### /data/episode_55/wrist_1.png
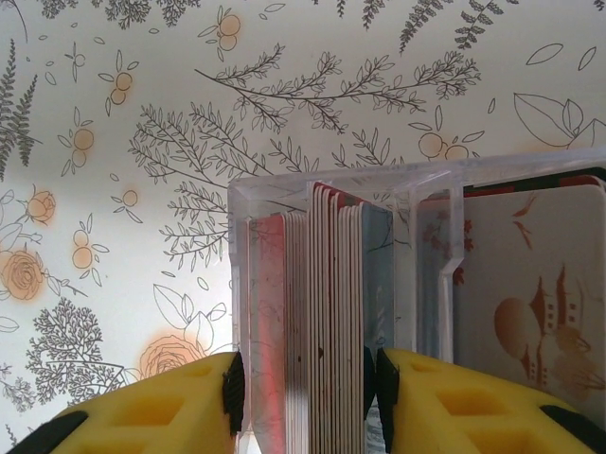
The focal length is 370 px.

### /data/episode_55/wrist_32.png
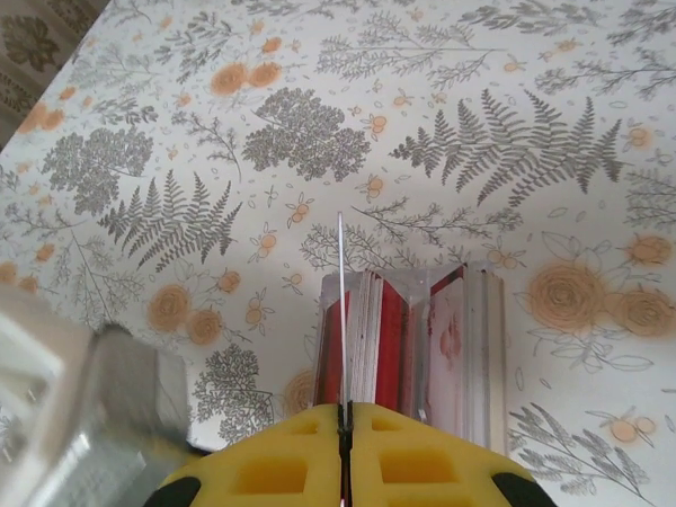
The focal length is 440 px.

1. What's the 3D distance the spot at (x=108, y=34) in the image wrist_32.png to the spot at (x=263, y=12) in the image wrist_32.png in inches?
approx. 9.0 inches
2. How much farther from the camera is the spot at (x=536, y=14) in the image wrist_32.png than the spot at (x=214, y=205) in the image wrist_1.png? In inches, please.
7.3 inches
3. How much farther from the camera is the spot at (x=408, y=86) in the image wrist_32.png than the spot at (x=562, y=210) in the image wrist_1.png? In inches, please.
11.8 inches
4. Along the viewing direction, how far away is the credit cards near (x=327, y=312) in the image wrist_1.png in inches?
approx. 3.3 inches
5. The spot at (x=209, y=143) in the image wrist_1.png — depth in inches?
approx. 6.7 inches
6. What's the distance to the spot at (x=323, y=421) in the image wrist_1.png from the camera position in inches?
approx. 3.3 inches
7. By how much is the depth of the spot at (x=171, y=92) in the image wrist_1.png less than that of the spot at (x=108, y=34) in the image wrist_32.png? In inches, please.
15.0 inches
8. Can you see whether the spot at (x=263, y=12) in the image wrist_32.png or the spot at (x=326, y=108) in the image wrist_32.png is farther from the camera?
the spot at (x=263, y=12) in the image wrist_32.png
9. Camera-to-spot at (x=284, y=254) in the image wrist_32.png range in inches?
approx. 13.5 inches
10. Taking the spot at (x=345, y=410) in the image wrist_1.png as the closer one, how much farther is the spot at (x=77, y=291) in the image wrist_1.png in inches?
approx. 4.3 inches
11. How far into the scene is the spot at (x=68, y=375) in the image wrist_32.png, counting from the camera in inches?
approx. 4.0 inches
